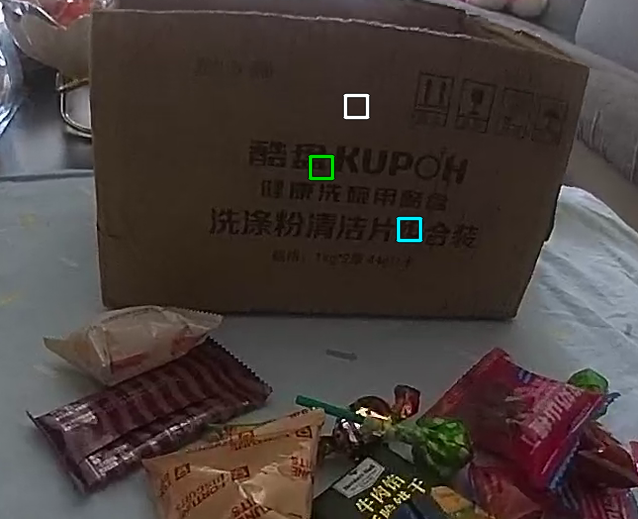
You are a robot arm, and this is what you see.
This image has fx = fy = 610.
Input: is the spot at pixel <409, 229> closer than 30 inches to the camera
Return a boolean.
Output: True
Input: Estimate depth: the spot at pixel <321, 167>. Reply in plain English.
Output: Close to 10.6 inches.
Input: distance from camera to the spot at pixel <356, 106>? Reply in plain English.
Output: Maybe 10.1 inches.
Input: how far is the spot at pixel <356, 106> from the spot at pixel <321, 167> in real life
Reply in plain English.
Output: Roughly 1.3 inches.
